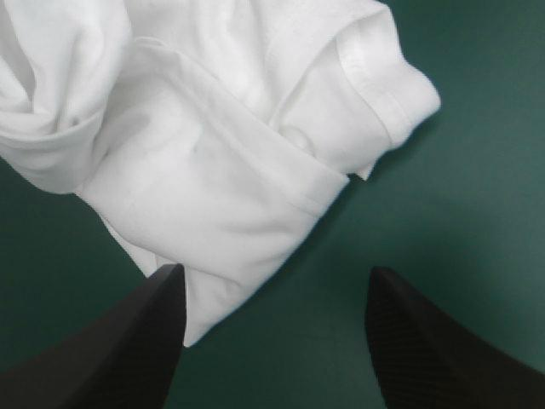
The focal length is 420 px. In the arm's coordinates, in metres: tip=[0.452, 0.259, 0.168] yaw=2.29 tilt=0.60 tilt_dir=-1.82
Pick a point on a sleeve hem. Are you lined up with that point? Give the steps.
Sleeve hem: at (397, 89)
Going straight down, the gripper lands at: (335, 274)
Gap right in the image ≈ 0.030 m
Gap up in the image ≈ 0.079 m
Image right, in the arm's axes = (cos(yaw), sin(yaw)) = (cos(2.29), sin(2.29)) = (-0.659, 0.752)
Image up, in the arm's axes = (-sin(yaw), cos(yaw)) = (-0.752, -0.659)
Move = gap right * image right + gap up * image up = 0.030 * (-0.659, 0.752) + 0.079 * (-0.752, -0.659) = (-0.079, -0.030) m
Target = tip + move = (0.452, 0.259) + (-0.079, -0.030) = (0.373, 0.229) m
Length of the move = sqrt((-0.079)^2 + (-0.030)^2) = 0.085 m
Lined up (within 0.02 m)? 0.085 >= 0.02, so no
